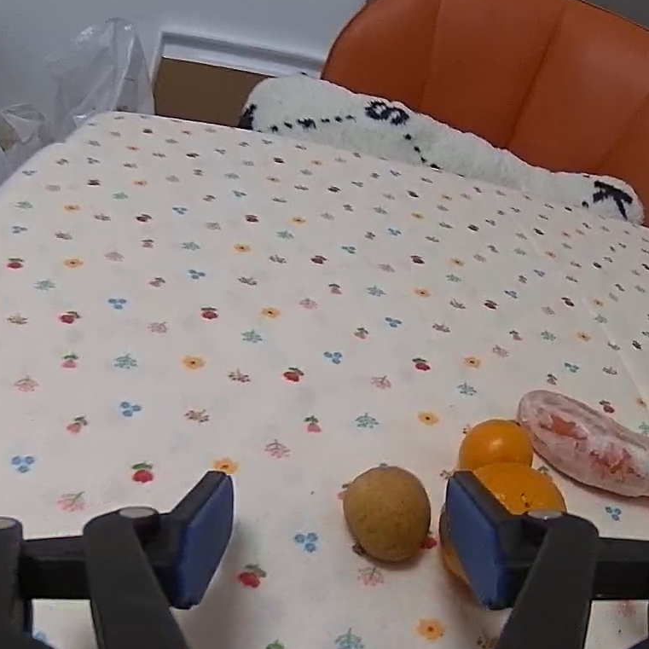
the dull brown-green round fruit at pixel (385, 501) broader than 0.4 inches Yes
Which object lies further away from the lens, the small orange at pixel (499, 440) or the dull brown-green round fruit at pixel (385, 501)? My answer is the small orange.
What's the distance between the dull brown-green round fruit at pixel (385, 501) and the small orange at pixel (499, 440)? About 2.1 inches apart.
